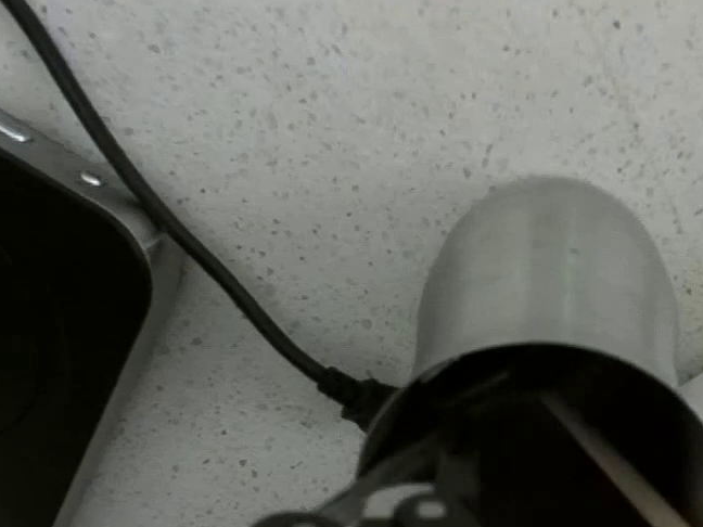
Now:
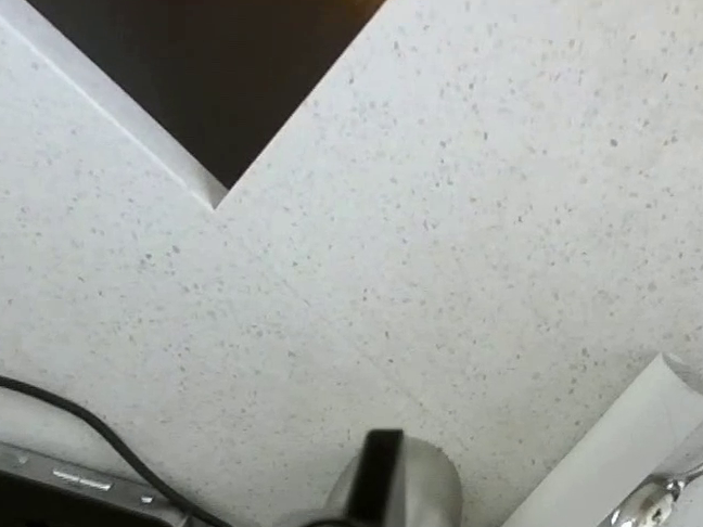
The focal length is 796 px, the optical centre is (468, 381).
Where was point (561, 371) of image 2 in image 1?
out of view
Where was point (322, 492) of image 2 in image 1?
[403, 255]
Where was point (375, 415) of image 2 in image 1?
[547, 129]
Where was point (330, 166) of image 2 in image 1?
out of view
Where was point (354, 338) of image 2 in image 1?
out of view
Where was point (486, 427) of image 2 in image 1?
out of view
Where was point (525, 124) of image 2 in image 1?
out of view
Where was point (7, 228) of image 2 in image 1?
out of view
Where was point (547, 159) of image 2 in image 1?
out of view
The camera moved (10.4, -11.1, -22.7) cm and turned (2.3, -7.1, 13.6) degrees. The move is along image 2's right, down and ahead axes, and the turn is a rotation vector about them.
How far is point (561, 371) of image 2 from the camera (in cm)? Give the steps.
Same point in image 1: out of view, so can't triangulate
Estimated depth ≈ 48.9 cm
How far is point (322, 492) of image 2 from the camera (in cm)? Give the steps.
Same point in image 1: (403, 255)
Lens distortion: small
Corrected for the turn = (403, 255) rotated by (-2.3, 7.1, -13.6) degrees = (477, 295)
Shift in y = 295 - 492 = -197 px
Pixels from centre = 295 - 381 = -86 px
Depth = (focal length * move down - pixels from centre * move ahead) / shift = (796 * (-11.1) - (-86) * (-22.7)) / (-197) = (-8835.6 - 1952.2) / (-197) = -10787.8 / (-197) = 54.8 cm
